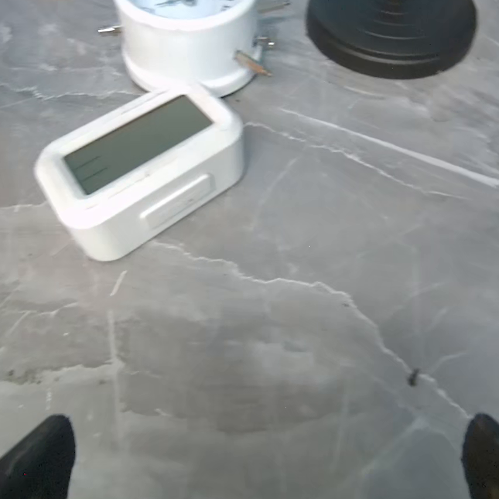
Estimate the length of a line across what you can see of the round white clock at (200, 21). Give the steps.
True span ≈ 7.4 cm
Opposite edges: (121, 25), (258, 19)
Span in pixels = sqrt((258 - 121)^2 + (25 - 19)^2) = 137 px
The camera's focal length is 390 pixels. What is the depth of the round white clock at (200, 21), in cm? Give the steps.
Depth = focal length * true span / span in pixels = 390 * 7.4 / 137 = 21.1 cm
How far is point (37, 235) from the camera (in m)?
0.188
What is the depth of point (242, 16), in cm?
21.1
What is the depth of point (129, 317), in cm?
16.5
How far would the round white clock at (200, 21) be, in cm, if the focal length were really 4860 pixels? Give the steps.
Depth = focal length * true span / span in pixels = 4860 * 7.4 / 137 = 262.5 cm
